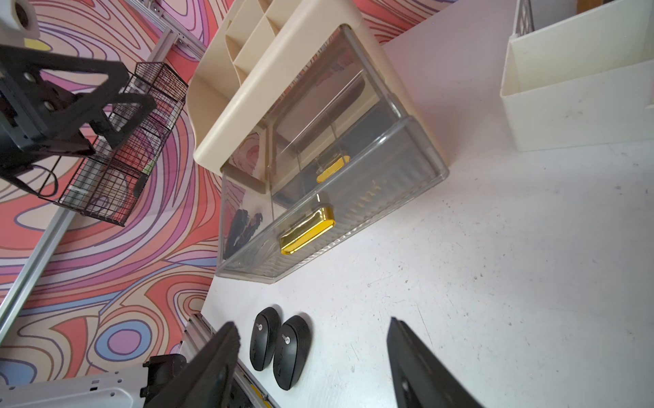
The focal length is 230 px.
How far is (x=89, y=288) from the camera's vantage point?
1.838ft

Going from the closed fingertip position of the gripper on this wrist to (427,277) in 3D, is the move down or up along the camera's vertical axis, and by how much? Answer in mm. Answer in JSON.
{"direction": "down", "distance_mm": 35}

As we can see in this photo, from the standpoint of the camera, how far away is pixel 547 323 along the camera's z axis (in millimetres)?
202

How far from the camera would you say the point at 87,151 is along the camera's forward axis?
0.276 meters

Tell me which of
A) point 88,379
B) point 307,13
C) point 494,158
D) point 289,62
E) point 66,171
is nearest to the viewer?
point 307,13

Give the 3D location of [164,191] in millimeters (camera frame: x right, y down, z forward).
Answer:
(-443, -31, 667)

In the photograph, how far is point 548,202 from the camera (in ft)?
0.760

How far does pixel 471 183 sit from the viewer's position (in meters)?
0.290

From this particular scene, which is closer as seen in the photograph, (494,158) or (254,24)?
(254,24)

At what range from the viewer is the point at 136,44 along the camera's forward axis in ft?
2.068

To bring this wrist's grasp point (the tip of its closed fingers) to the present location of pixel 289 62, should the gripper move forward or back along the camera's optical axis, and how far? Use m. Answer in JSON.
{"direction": "forward", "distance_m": 0.091}

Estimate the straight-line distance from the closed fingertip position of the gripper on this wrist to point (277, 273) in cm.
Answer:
12.7

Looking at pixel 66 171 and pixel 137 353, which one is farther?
pixel 137 353

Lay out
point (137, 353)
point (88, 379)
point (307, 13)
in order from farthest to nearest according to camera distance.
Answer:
point (137, 353), point (88, 379), point (307, 13)

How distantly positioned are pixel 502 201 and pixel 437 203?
6.8 centimetres

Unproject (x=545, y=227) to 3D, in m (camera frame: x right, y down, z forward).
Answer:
(0.227, 0.023, 0.227)

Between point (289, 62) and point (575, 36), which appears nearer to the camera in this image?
point (289, 62)

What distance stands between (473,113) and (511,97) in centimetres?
11.2

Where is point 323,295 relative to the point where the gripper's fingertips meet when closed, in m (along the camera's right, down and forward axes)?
(0.012, 0.094, 0.289)

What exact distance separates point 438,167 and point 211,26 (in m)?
0.784

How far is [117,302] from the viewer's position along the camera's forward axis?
0.593 metres

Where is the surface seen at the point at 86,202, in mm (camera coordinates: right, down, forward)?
(-539, -2, 536)

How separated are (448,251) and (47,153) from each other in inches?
17.37

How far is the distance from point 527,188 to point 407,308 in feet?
0.604

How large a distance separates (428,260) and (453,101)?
234 millimetres

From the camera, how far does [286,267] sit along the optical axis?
0.695ft

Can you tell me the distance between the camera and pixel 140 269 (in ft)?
2.055
